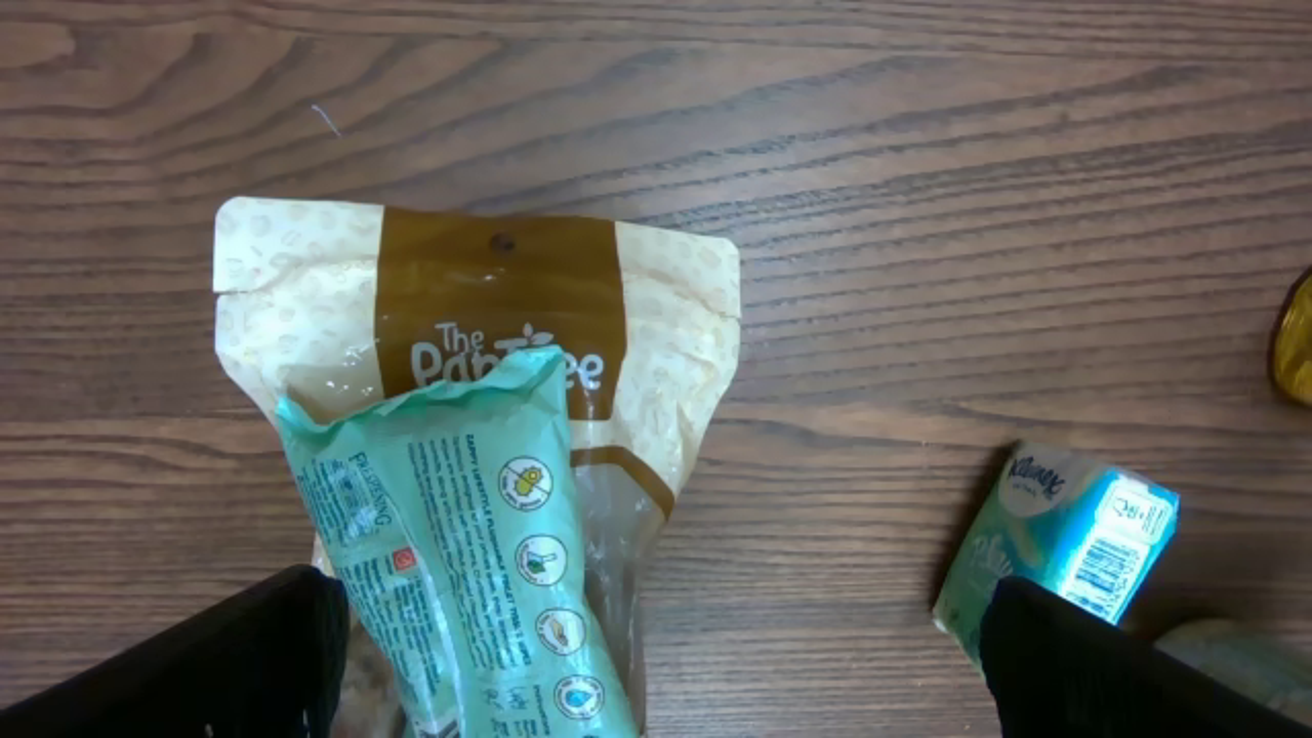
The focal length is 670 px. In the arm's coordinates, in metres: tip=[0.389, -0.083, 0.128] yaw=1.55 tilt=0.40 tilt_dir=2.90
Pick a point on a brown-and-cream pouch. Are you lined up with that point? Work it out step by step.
Brown-and-cream pouch: at (493, 308)
Where the gripper would land: (622, 462)
Offset right in the picture: about -0.036 m
Offset up in the picture: about 0.044 m
Picture right, in the arm's axes = (cos(yaw), sin(yaw)) = (cos(1.55), sin(1.55)) = (0.021, 1.000)
Picture up, in the arm's axes = (-sin(yaw), cos(yaw)) = (-1.000, 0.021)
Move = offset right * picture right + offset up * picture up = -0.036 * (0.021, 1.000) + 0.044 * (-1.000, 0.021) = (-0.045, -0.035) m
New position = tip + move = (0.389, -0.083) + (-0.045, -0.035) = (0.344, -0.118) m
Distance to move = sqrt((-0.045)^2 + (-0.035)^2) = 0.057 m
Lined up (within 0.02 m)? 0.057 >= 0.02, so no
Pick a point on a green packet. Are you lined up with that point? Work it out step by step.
Green packet: at (462, 554)
Where the gripper would land: (622, 462)
Offset right in the picture: about -0.040 m
Offset up in the picture: about -0.016 m
Picture right, in the arm's axes = (cos(yaw), sin(yaw)) = (cos(1.55), sin(1.55)) = (0.021, 1.000)
Picture up, in the arm's axes = (-sin(yaw), cos(yaw)) = (-1.000, 0.021)
Move = offset right * picture right + offset up * picture up = -0.040 * (0.021, 1.000) + (-0.016) * (-1.000, 0.021) = (0.015, -0.040) m
New position = tip + move = (0.389, -0.083) + (0.015, -0.040) = (0.404, -0.123) m
Distance to move = sqrt(0.015^2 + (-0.040)^2) = 0.043 m
Lined up (within 0.02 m)? 0.043 >= 0.02, so no
